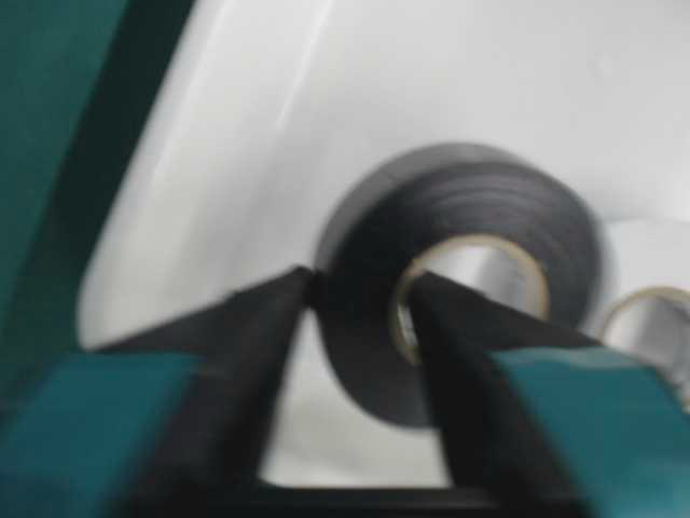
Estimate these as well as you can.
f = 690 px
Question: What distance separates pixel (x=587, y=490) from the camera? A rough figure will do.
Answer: Approx. 8 cm

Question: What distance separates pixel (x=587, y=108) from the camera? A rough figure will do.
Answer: Approx. 21 cm

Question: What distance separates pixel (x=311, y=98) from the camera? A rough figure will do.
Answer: Approx. 21 cm

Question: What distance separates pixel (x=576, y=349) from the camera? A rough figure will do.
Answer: Approx. 10 cm

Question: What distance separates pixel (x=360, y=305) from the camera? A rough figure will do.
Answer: Approx. 14 cm

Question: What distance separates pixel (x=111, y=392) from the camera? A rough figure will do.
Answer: Approx. 9 cm

